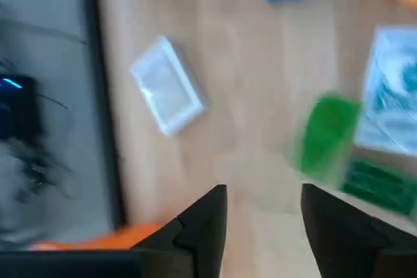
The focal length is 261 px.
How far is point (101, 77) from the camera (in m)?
0.353
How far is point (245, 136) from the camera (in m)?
0.279
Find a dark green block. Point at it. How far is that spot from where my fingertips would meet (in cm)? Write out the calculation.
Where the fingertips would meet: pixel (261, 192), depth ~ 11.0 cm
Dark green block: pixel (380, 186), depth ~ 20.6 cm
Forward = object depth - fingertip depth = 20.6 - 11.0 = 9.6 cm
Right of the fingertips ~ 10.4 cm
Down from the fingertips ~ 1.2 cm
Distance = sqrt(forward**2 + right**2 + down**2) = sqrt(9.6**2 + 10.4**2 + 1.2**2) = 14.2 cm
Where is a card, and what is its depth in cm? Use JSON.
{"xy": [416, 89], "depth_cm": 18.9}
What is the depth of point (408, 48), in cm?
18.8
